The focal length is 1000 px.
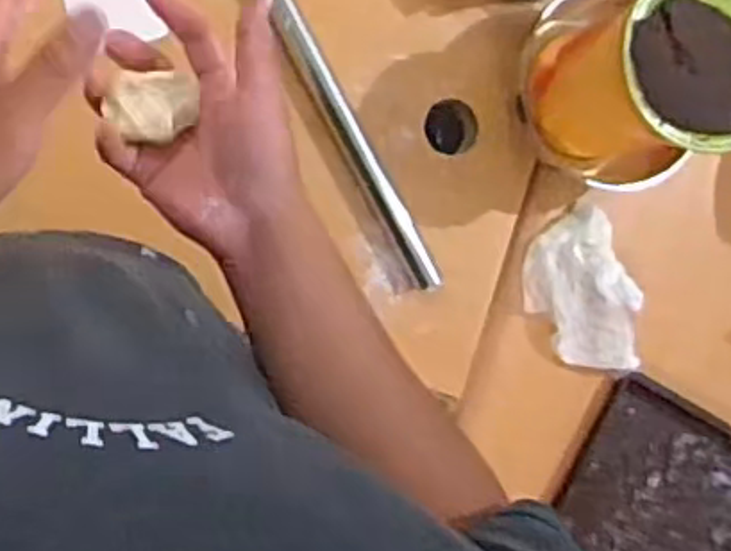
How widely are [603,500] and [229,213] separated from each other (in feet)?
1.92

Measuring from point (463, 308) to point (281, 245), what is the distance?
40.8 centimetres

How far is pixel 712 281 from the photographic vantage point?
1052 millimetres

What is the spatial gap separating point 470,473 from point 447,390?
37.2 centimetres

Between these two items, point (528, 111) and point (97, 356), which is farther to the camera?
point (528, 111)

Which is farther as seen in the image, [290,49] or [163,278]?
[290,49]

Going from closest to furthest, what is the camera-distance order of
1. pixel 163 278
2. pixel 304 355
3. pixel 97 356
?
1. pixel 97 356
2. pixel 163 278
3. pixel 304 355

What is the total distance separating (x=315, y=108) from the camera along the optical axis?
2.811ft

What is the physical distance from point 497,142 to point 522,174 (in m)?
0.04

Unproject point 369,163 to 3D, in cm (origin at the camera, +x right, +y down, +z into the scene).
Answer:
(0.0, -9.5, 86.9)

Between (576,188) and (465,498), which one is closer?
(465,498)

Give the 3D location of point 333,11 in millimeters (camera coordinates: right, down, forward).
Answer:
(-32, -233, 896)

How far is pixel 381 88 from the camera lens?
2.940ft

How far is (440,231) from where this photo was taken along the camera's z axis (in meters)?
0.93

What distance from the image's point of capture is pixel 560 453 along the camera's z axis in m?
0.96

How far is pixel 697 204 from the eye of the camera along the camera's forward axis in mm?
1028

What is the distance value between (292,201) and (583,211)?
1.508 ft

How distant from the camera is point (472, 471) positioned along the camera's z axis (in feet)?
1.81

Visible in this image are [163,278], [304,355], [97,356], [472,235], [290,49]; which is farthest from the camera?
[472,235]

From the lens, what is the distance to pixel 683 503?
1.01 meters

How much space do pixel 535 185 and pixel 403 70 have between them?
156 mm

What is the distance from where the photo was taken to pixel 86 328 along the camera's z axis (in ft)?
1.33

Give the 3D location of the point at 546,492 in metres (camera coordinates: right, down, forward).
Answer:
(0.158, 0.198, 0.956)
